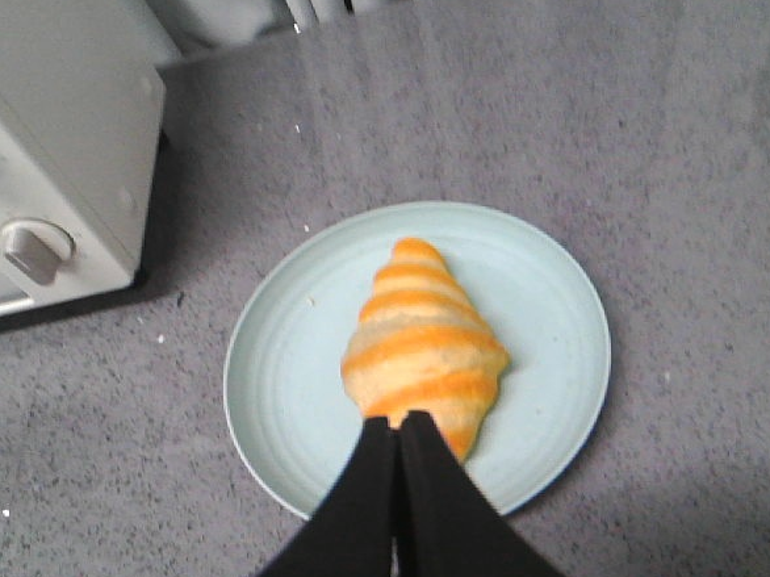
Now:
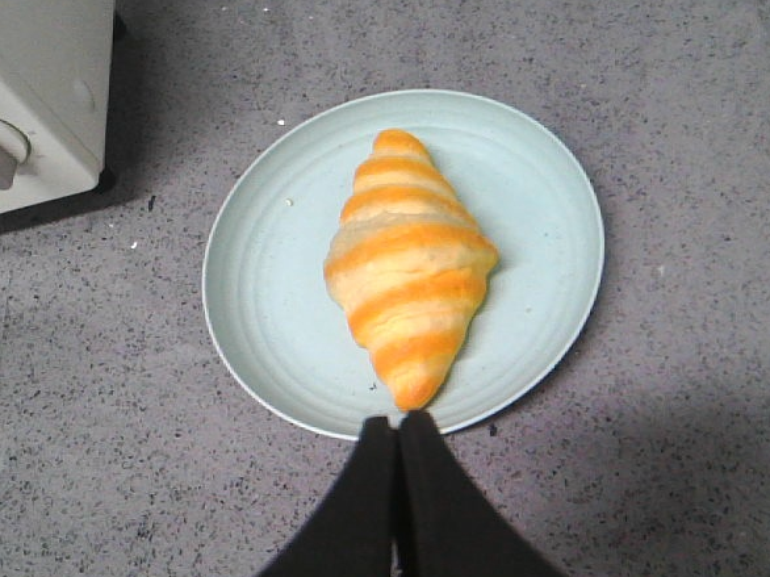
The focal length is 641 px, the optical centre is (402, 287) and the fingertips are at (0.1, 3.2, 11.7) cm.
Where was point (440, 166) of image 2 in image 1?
[454, 272]
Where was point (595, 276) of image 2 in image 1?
[603, 380]
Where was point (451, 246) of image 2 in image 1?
[463, 348]
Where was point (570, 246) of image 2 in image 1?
[578, 350]
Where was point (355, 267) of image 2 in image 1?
[371, 365]
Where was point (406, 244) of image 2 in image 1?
[420, 344]
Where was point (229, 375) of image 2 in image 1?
[243, 468]
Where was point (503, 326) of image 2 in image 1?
[514, 427]
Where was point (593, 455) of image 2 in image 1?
[603, 560]
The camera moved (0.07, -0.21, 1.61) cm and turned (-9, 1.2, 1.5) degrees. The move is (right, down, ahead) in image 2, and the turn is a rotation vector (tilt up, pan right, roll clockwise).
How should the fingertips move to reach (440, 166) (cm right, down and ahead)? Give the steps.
Same point in image 1: (454, 272)
Lens distortion: small
With the camera's turn undone = (454, 272) rotated by (9, -1.2, -1.5) degrees = (439, 169)
Parallax in y = 169 - 166 = 3 px, too small to triangulate
Depth by eye ≈ 36.5 cm
Right of the camera = (x - centre x) × depth / focal length = (440 - 402) × 36.5 / 641 = 2.2 cm
Down from the camera = (y - centre y) × depth / focal length = (166 - 287) × 36.5 / 641 = -6.9 cm
Offset = (right, down, depth) - fingertips = (2.2, -6.9, 36.5) - (0.1, 3.2, 11.7) = (2.1, -10.1, 24.8) cm
Between the fingers? no
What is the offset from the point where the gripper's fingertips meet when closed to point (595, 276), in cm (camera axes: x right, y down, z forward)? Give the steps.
Same point in image 1: (603, 380)
Lens distortion: small
With the camera's turn undone = (603, 380) rotated by (9, -1.2, -1.5) degrees = (587, 273)
Parallax in x = 587 - 595 = -8 px, too small to triangulate
Depth by eye ≈ 28.9 cm
Right of the camera = (x - centre x) × depth / focal length = (595 - 402) × 28.9 / 641 = 8.7 cm
Down from the camera = (y - centre y) × depth / focal length = (276 - 287) × 28.9 / 641 = -0.5 cm
Offset = (right, down, depth) - fingertips = (8.7, -0.5, 28.9) - (0.1, 3.2, 11.7) = (8.6, -3.7, 17.2) cm
Between the fingers? no
